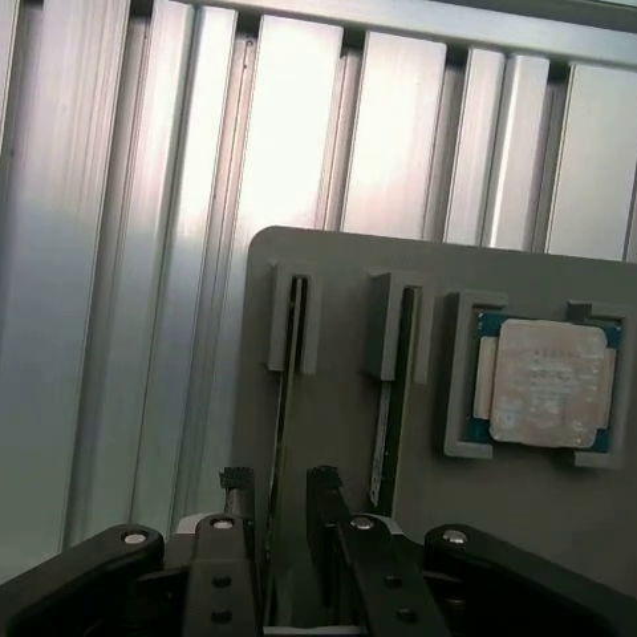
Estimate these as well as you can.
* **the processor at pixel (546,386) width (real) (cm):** 4.9
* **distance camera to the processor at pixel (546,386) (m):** 0.179
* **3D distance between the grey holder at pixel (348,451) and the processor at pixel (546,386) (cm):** 7.2
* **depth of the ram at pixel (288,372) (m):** 0.169
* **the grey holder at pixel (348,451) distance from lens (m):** 0.189
